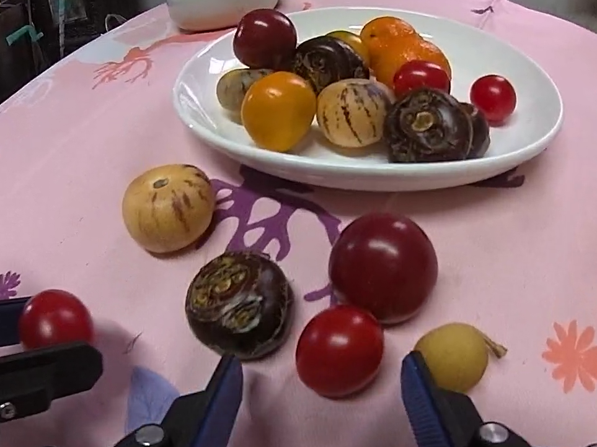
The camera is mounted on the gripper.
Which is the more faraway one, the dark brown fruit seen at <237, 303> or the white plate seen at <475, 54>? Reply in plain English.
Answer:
Between the dark brown fruit seen at <237, 303> and the white plate seen at <475, 54>, the object deeper in the scene is the white plate.
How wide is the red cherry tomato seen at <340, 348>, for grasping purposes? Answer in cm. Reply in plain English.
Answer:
Width-wise, the red cherry tomato seen at <340, 348> comes in at 2.8 cm.
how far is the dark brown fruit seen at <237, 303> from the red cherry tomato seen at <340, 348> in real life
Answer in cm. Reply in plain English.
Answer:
The estimated distance from the dark brown fruit seen at <237, 303> to the red cherry tomato seen at <340, 348> is 3.9 cm.
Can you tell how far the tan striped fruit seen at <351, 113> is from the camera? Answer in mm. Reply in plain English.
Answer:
From the lens, the tan striped fruit seen at <351, 113> is about 172 mm away.
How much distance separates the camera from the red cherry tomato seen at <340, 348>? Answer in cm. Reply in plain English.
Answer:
In camera coordinates, the red cherry tomato seen at <340, 348> has a depth of 11.8 cm.
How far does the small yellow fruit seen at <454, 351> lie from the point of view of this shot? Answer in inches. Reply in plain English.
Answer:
The depth of the small yellow fruit seen at <454, 351> is 4.7 in.
